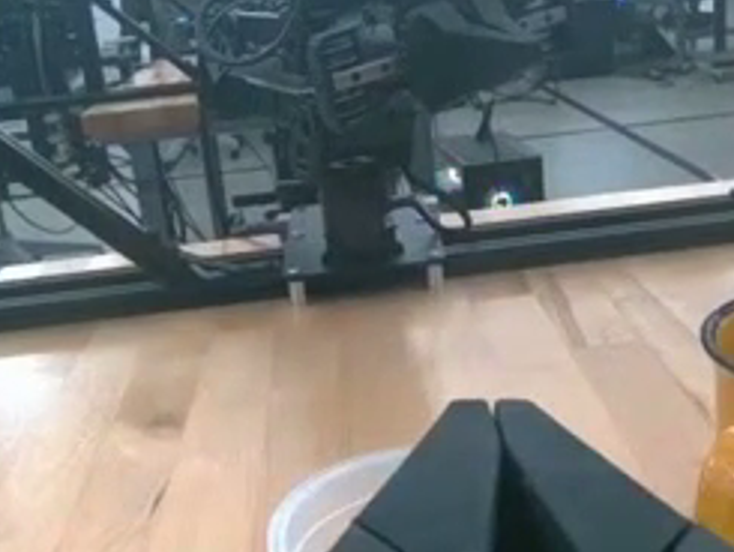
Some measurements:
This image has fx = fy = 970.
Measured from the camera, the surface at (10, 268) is 88.0 cm away.
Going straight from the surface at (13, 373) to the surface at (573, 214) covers 46.0 cm.
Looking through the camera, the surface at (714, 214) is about 78.8 cm away.
